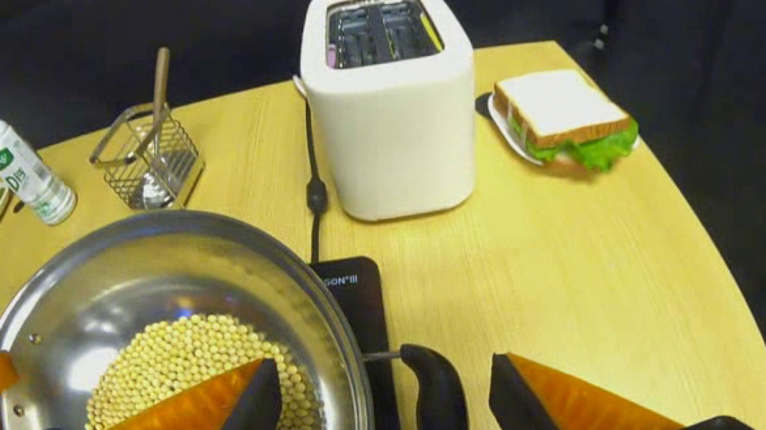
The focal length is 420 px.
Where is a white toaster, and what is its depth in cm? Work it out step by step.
Pixel: (386, 46)
Edges: (312, 110), (474, 86)
Apparent span = √((474 - 312)² + (110 - 86)²) = 164 px
True span ≈ 11.4 cm
Distance = focal length × true span / apparent span = 420 × 11.4 / 164 = 29.2 cm
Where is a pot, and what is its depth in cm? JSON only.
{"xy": [165, 264], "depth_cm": 25.0}
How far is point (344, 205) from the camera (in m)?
0.38
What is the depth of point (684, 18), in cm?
56.7
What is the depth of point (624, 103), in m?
0.83
